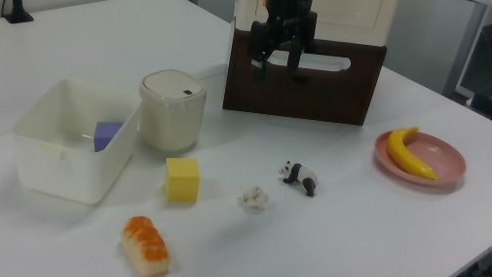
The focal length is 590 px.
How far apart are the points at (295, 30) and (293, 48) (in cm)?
6.3
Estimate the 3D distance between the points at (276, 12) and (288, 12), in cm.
2.1
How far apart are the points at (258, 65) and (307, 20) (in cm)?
12.6
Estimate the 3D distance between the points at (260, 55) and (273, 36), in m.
0.041
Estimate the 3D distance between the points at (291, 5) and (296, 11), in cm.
1.3
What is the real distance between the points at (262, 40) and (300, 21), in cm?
9.4
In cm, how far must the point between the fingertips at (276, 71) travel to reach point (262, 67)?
5.4
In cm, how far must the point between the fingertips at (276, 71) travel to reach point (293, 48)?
5.6
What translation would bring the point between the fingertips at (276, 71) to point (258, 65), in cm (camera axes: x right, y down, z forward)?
-3.8, -0.5, -4.9
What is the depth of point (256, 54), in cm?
98.4
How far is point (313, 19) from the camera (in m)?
1.040
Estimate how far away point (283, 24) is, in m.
0.994
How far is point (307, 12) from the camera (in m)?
0.978
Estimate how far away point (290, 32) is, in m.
1.017
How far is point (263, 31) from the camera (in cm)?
96.7
